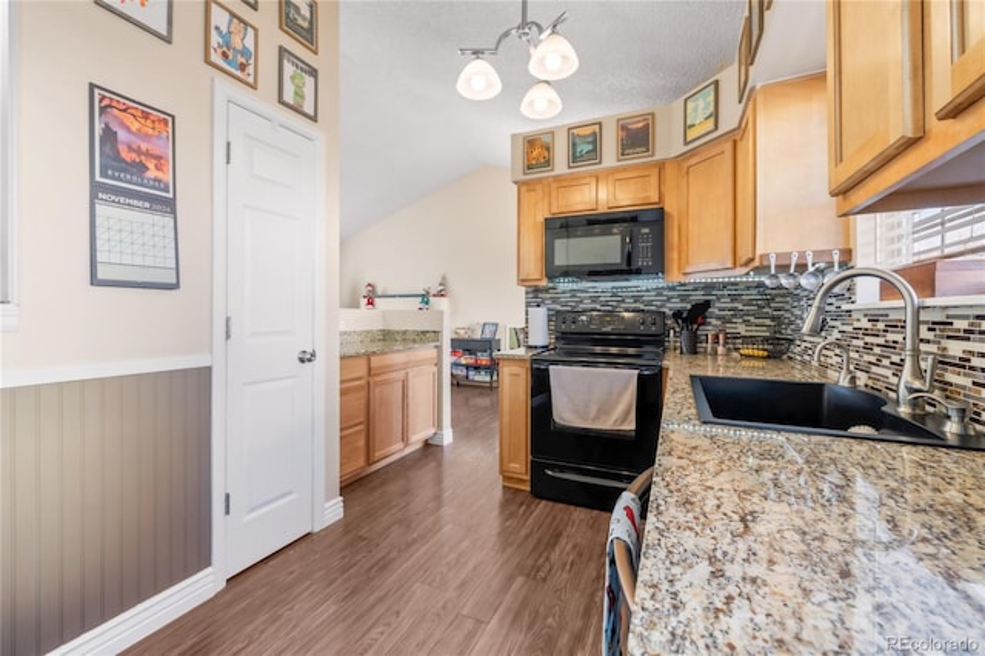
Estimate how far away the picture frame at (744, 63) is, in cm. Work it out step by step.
Edge pixels: (744, 16), (743, 99)
Physical size ≈ 36.6 cm
Size in the image = √((744 - 743)² + (99 - 16)²) = 83 px
Focal length ≈ 440 px
Distance = focal length × physical size / size in the image = 440 × 36.6 / 83 = 194.0 cm
